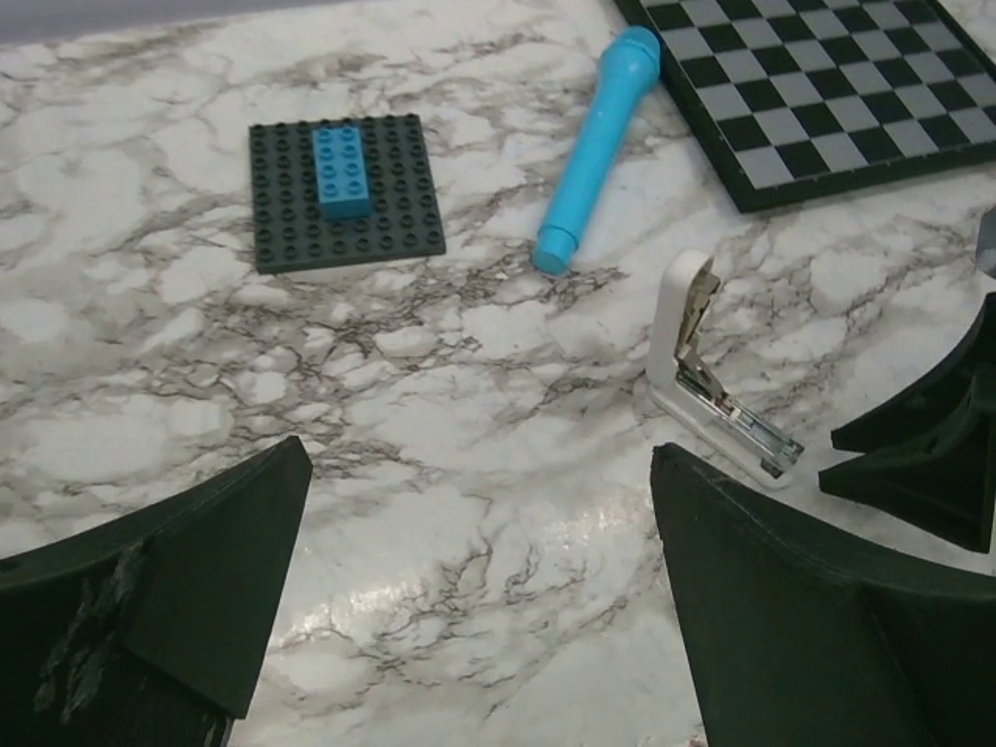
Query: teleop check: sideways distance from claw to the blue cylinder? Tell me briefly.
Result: The left/right displacement of the blue cylinder relative to the tool tip is 107mm right.
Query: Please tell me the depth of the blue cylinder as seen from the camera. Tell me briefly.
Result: The camera sees the blue cylinder at a depth of 472mm.
